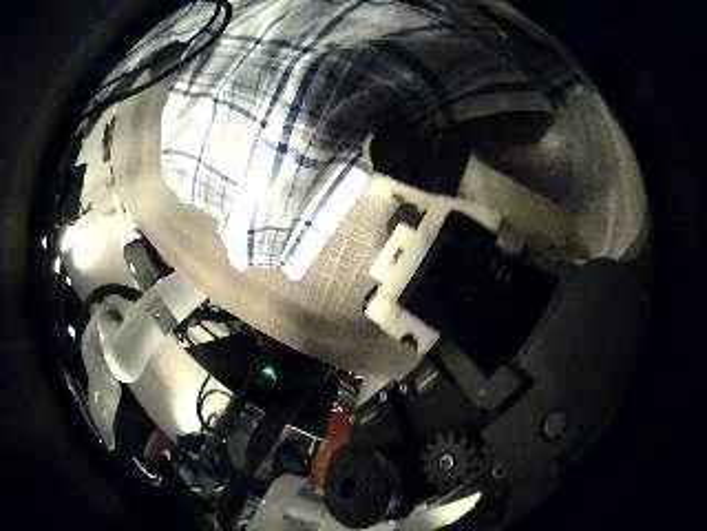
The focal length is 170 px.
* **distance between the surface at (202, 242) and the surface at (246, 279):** 55 millimetres
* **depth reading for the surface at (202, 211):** 95 millimetres
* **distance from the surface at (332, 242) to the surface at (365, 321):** 55 millimetres
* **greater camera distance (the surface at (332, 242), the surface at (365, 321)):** The surface at (365, 321)
